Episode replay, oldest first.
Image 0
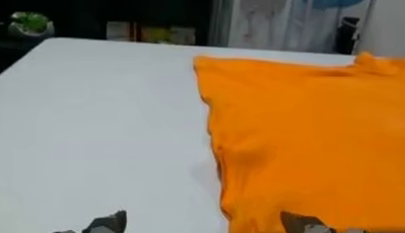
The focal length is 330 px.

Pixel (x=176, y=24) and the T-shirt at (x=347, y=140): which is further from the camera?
pixel (x=176, y=24)
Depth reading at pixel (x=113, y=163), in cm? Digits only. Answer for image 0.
31.6
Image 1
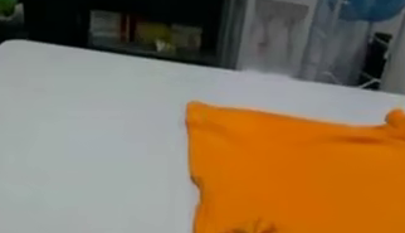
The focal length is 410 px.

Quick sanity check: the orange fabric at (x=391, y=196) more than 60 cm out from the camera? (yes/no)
No
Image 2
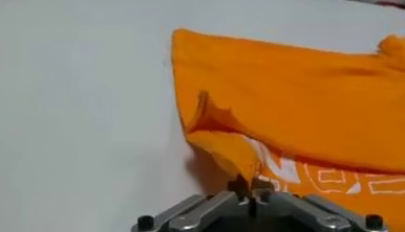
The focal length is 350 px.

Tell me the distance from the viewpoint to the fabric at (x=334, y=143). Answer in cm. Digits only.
32.6
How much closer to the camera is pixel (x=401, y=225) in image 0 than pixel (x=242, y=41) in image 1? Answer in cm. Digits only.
153.6
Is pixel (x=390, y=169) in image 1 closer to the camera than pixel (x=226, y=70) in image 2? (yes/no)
No
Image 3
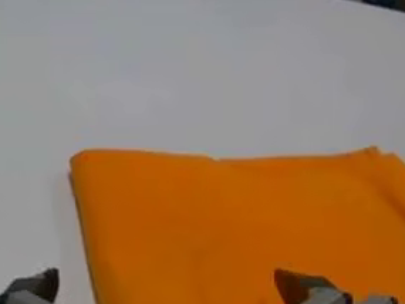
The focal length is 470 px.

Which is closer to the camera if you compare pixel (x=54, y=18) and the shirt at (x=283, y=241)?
shirt at (x=283, y=241)
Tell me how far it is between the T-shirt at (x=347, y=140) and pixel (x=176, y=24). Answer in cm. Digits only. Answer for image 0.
171.9
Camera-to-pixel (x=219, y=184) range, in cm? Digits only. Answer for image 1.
42.9
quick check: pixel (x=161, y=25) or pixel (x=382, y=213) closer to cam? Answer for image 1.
pixel (x=382, y=213)
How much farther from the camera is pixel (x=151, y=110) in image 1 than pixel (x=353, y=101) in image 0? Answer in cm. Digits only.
7.7
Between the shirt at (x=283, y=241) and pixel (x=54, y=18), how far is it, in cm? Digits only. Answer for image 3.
27.8
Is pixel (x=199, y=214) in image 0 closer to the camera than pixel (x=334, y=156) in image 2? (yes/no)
Yes
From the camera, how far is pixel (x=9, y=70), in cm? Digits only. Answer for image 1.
63.0
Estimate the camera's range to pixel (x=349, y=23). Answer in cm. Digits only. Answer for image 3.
67.5
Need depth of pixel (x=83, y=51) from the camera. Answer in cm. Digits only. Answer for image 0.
61.4
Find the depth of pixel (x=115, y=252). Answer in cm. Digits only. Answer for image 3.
24.9
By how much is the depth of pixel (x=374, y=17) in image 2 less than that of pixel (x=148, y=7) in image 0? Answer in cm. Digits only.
129.2
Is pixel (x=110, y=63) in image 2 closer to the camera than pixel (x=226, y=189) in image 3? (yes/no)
No
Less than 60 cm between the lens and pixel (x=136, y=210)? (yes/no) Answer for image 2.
Yes
